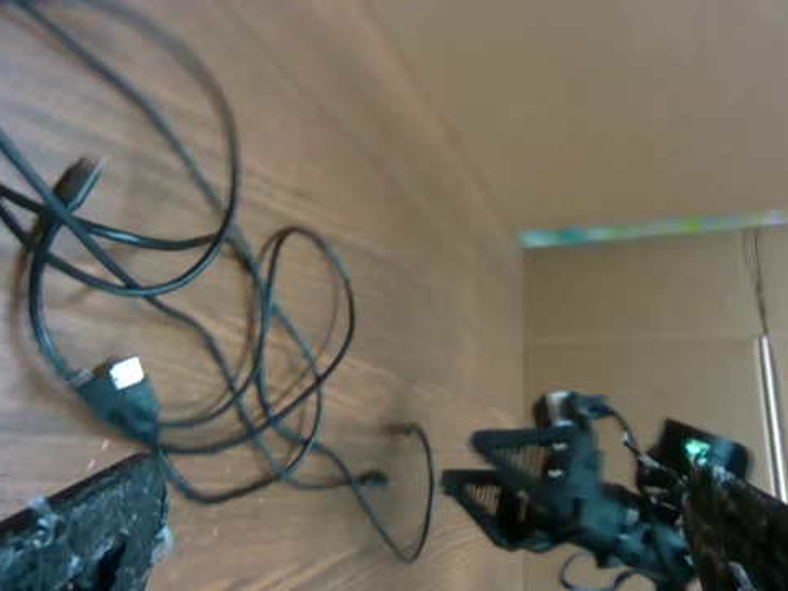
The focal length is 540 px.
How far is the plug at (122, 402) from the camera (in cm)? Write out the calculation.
Real span ~ 4.5 cm
Endpoints: (103, 365), (141, 440)
Span in the image = sqrt((141 - 103)**2 + (440 - 365)**2) = 84 px
Distance = focal length * real span / span in the image = 540 * 4.5 / 84 = 28.9 cm
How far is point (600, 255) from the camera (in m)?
1.113
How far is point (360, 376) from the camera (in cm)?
49.6
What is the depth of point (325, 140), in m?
0.468
